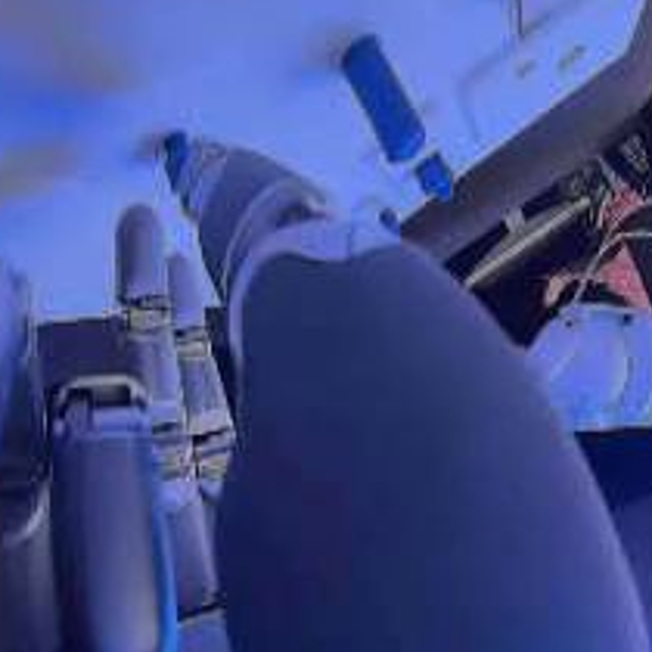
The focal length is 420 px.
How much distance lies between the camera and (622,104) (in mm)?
458

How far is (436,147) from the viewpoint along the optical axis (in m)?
0.279

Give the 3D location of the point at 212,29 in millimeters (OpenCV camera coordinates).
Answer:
(-33, -73, 114)

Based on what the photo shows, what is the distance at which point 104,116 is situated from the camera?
0.376 ft

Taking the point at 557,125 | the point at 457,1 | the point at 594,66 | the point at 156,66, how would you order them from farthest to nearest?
1. the point at 557,125
2. the point at 594,66
3. the point at 457,1
4. the point at 156,66

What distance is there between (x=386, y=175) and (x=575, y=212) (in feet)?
5.360

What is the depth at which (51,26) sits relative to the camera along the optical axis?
81 millimetres

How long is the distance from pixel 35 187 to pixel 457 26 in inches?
7.41

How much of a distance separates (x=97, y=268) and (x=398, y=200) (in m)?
0.232

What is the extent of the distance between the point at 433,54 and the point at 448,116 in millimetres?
69

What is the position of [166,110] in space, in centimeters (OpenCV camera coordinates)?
(-5.3, -5.9, 12.8)

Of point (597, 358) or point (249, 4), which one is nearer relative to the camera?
point (249, 4)

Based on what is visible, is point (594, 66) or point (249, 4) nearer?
point (249, 4)

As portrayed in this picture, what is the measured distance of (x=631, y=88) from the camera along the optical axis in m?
0.424

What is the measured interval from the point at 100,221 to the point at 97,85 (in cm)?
7.0

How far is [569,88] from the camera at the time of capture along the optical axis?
1.028ft

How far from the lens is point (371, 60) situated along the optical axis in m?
0.141

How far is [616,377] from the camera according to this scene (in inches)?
14.13

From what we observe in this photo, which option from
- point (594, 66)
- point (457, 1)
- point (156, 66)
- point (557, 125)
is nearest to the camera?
point (156, 66)

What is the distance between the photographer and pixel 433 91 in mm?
219

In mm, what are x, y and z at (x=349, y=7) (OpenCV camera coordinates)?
(10, -92, 136)

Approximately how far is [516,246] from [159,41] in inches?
69.44

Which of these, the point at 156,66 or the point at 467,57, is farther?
the point at 467,57
